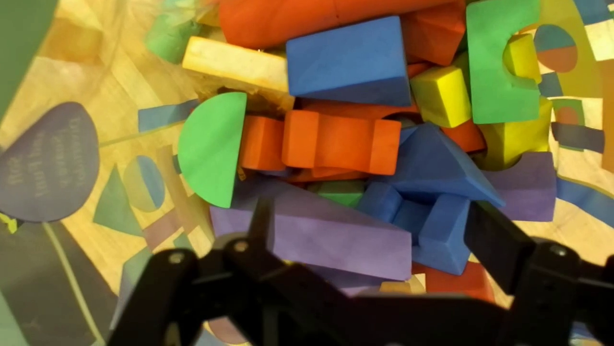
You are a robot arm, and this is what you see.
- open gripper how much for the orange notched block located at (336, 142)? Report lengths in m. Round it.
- 0.03 metres
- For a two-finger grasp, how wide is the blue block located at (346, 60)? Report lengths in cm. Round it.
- 5 centimetres
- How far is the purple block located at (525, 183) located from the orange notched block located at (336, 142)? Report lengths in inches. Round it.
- 5 inches
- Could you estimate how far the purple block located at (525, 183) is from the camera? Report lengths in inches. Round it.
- 10 inches
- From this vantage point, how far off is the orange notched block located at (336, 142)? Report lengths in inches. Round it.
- 10 inches
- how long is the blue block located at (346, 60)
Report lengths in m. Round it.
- 0.07 metres
